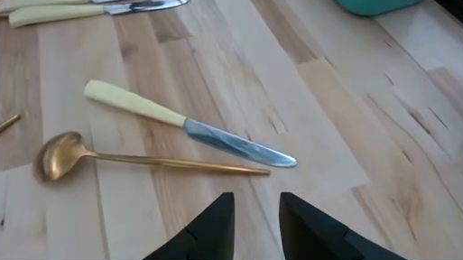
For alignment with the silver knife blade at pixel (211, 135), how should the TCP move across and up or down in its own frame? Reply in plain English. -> Aligning the claw with the silver knife blade at pixel (211, 135) in the end effector's frame takes 3.0 centimeters to the left and 2.5 centimeters down.
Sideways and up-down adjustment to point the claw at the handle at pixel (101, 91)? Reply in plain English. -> Correction is 14.0 centimeters to the left and 1.2 centimeters up.
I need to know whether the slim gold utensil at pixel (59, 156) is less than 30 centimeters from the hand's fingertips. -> yes
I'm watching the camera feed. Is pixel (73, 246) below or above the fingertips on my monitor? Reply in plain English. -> In the photo, pixel (73, 246) is below the fingertips.
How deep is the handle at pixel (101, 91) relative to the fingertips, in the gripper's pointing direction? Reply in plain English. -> 19.5 centimeters in the pointing direction.
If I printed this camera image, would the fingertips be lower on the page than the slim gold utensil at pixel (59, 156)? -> Yes.
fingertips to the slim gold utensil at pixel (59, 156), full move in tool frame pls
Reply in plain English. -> In the end effector's own frame, reaching the slim gold utensil at pixel (59, 156) takes a move of 15.7 centimeters to the left, 3.3 centimeters down and 13.3 centimeters forward.
